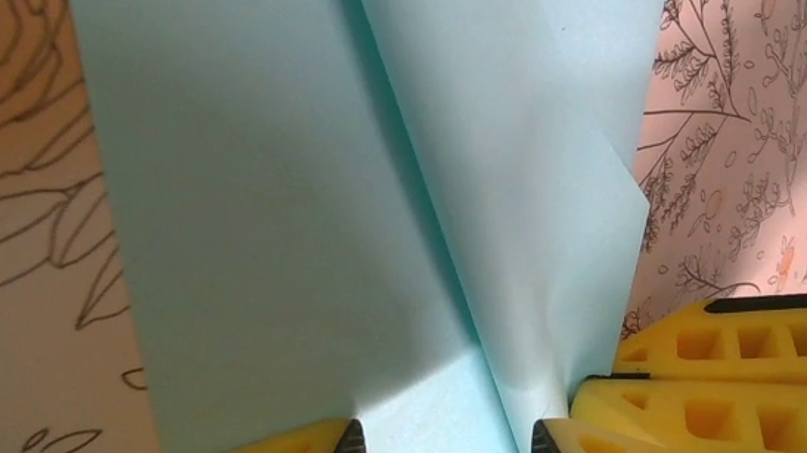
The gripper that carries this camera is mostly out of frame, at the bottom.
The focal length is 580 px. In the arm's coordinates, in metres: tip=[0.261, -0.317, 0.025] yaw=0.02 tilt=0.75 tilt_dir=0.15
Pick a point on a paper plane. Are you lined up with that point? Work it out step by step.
Paper plane: at (329, 174)
Where the gripper would land, going straight down: (404, 413)
Error right in the image ≈ -0.011 m
Error up in the image ≈ 0.045 m
Image right, in the arm's axes = (cos(yaw), sin(yaw)) = (cos(0.02), sin(0.02)) = (1.000, 0.020)
Image up, in the arm's axes = (-sin(yaw), cos(yaw)) = (-0.020, 1.000)
Move = error right × image right + error up × image up = -0.011 × (1.000, 0.020) + 0.045 × (-0.020, 1.000) = (-0.012, 0.045) m
New position = tip + move = (0.261, -0.317) + (-0.012, 0.045) = (0.249, -0.272) m
Length of the move = √((-0.012)² + 0.045²) = 0.047 m
Lined up (within 0.02 m)? 0.047 ≥ 0.02, so no
